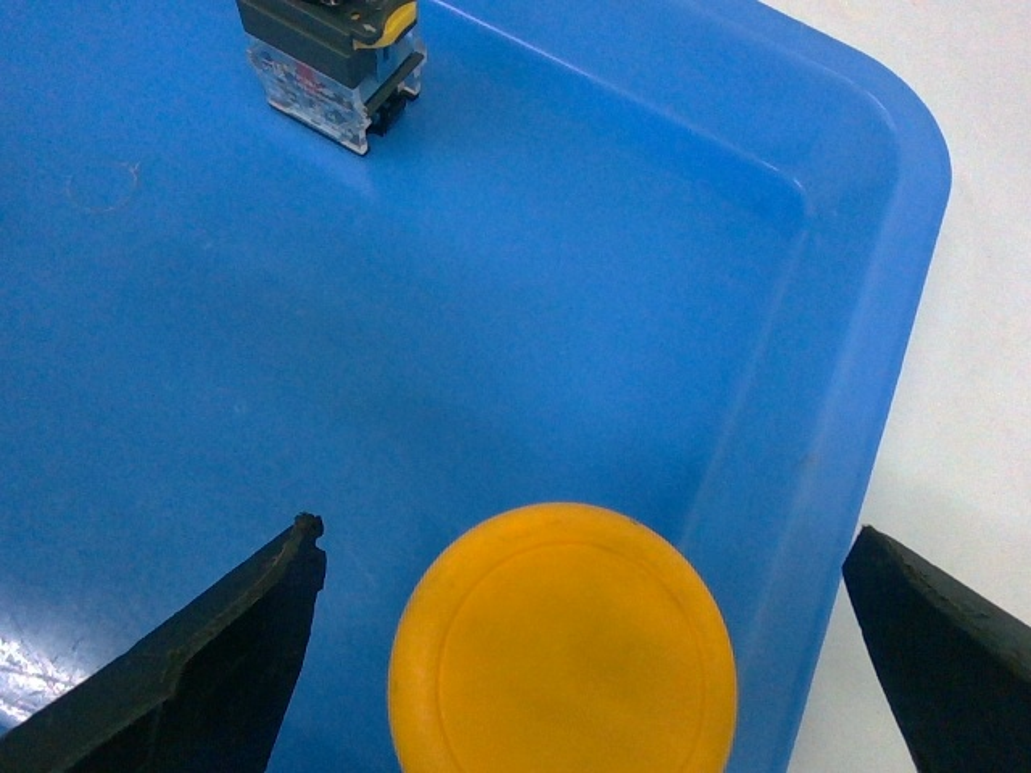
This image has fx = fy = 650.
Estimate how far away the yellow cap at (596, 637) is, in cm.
7.4
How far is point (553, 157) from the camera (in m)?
0.18
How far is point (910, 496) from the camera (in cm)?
16.3
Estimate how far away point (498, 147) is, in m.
0.18
